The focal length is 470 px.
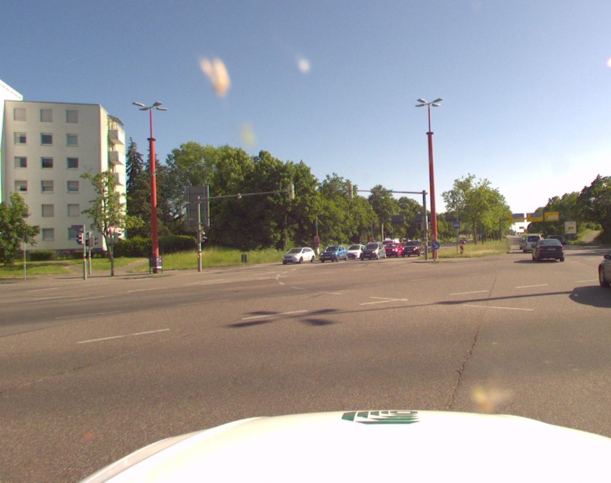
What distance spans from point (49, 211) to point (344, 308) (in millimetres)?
57771

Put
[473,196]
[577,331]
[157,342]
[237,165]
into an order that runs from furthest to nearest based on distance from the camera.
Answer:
[237,165] → [473,196] → [157,342] → [577,331]

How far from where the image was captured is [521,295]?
11.3 m

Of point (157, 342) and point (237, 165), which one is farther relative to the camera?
point (237, 165)

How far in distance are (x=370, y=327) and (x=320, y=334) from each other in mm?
902

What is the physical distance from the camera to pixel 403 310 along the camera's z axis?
376 inches

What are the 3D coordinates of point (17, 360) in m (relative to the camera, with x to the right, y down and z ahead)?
(-3.82, 1.59, 7.04)

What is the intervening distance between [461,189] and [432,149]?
33.1 metres

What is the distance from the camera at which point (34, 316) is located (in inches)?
490

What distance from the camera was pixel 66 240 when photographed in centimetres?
5951

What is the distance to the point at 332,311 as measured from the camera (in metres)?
10.0

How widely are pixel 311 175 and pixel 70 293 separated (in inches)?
1780

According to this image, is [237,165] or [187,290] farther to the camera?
[237,165]

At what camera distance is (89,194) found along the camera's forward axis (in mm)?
59943

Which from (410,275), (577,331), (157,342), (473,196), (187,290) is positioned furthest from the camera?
(473,196)

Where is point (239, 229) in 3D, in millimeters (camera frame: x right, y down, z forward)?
(-7560, -1484, 58677)

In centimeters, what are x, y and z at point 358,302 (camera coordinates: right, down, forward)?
(136, 146, 1130)

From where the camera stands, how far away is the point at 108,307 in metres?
13.3

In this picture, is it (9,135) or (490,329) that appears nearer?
(490,329)

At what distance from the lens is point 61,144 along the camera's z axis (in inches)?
2348

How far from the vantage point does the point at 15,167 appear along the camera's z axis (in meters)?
59.0

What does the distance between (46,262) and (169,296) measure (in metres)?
39.2

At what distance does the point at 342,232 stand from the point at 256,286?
6106 centimetres
